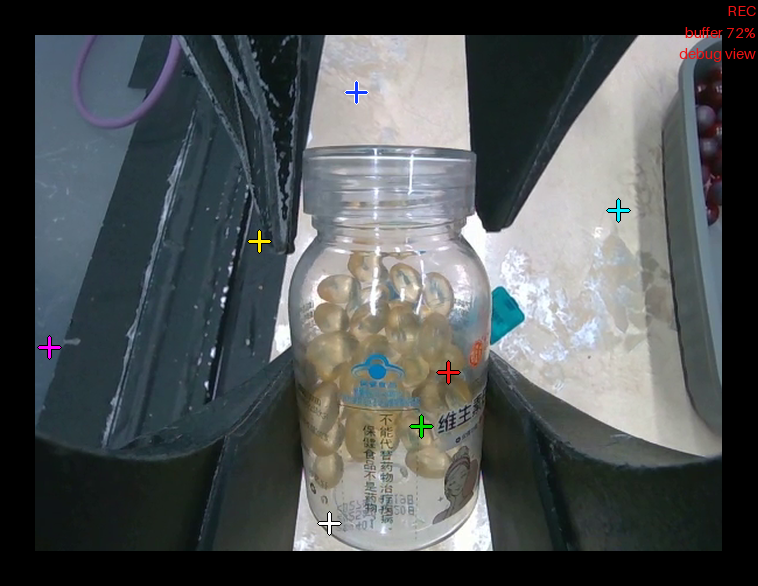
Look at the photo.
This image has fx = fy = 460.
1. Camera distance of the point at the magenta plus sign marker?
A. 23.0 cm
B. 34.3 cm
B
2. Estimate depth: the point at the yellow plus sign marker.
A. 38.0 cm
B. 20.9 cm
A
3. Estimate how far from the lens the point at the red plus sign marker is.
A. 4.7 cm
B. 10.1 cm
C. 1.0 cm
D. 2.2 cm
B
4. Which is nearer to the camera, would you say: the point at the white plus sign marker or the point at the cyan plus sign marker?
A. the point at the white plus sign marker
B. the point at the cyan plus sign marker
A
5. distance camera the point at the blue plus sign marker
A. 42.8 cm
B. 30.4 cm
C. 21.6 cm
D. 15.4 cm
A
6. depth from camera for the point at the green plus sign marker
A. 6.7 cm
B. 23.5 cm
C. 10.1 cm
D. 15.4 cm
C
